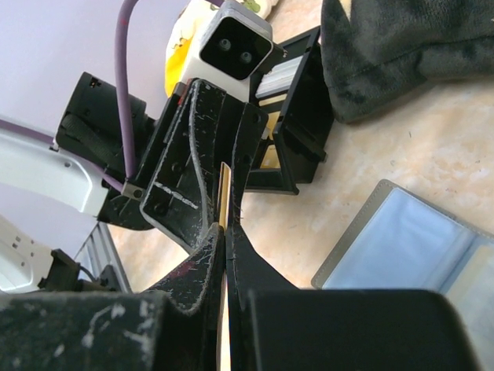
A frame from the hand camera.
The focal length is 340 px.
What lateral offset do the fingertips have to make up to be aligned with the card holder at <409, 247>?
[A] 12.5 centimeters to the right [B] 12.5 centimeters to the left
A
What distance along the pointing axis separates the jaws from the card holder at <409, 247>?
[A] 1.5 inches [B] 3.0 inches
A
